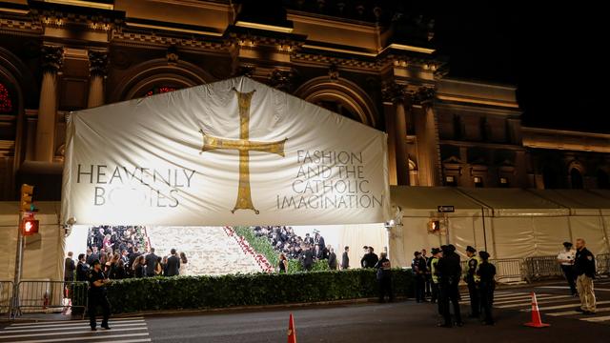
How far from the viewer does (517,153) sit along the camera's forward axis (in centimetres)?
4472

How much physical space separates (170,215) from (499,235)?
53.3 ft

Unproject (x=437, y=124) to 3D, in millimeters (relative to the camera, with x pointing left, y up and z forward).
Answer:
(-10719, 3804, 41562)

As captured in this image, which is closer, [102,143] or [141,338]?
[141,338]

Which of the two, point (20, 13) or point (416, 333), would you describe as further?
point (20, 13)

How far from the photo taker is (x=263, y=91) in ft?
60.8

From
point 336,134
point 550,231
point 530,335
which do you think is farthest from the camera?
point 550,231

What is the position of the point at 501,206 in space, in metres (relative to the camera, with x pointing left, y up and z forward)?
(-9.75, -1.72, 25.53)

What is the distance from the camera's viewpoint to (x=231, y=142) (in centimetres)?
1764

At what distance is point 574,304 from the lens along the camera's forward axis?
15906 mm

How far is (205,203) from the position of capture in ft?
55.3

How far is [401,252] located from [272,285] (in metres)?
6.31

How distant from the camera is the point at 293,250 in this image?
2588 cm

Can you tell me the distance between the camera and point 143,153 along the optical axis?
16375mm

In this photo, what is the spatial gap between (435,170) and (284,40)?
13992 mm

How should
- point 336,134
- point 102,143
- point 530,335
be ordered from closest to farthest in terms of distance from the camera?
1. point 530,335
2. point 102,143
3. point 336,134

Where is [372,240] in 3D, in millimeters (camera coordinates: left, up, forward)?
(-2996, -3081, 22984)

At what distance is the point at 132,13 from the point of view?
33281mm

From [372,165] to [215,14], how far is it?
20.5 metres

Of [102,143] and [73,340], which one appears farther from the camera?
[102,143]

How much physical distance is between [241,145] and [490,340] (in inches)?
409

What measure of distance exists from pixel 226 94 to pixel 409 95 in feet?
75.1

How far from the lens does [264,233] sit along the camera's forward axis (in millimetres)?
27359
